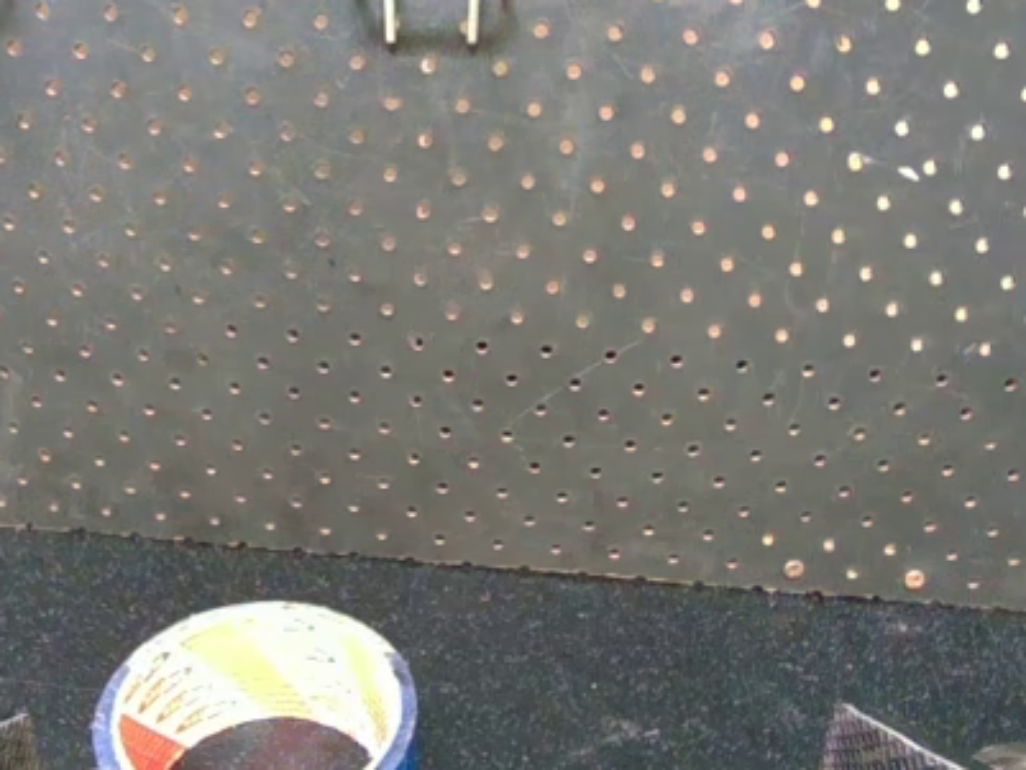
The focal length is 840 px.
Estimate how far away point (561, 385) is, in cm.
33.7
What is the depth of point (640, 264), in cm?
31.3
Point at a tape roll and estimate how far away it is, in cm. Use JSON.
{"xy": [259, 663], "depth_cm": 27.7}
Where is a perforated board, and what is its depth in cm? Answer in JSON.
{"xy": [720, 290], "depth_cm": 31.4}
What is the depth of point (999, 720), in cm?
30.9
